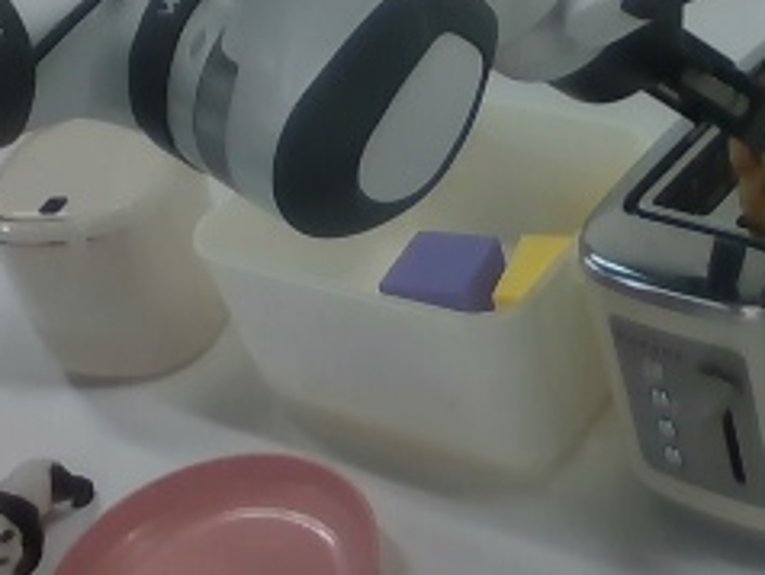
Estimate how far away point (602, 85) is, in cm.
85.7
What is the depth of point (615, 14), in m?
0.798
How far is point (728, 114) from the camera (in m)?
0.874
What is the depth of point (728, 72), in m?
0.917
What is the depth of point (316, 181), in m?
0.724
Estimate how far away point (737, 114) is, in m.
0.873
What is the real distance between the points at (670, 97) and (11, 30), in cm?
31.3
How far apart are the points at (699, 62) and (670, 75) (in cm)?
1.6
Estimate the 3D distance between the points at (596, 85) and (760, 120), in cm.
8.6
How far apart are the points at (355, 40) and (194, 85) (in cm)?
7.1
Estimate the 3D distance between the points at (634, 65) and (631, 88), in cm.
1.6
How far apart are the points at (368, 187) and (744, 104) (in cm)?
21.4
